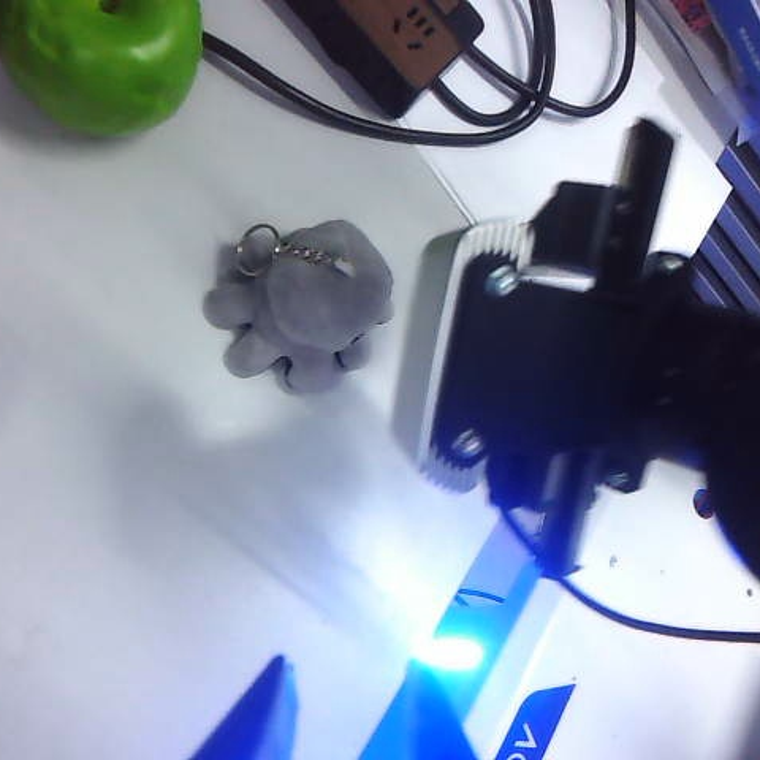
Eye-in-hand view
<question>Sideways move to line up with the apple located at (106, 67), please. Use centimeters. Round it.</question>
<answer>left by 11 cm</answer>
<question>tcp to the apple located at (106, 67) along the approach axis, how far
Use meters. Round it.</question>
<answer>0.23 m</answer>
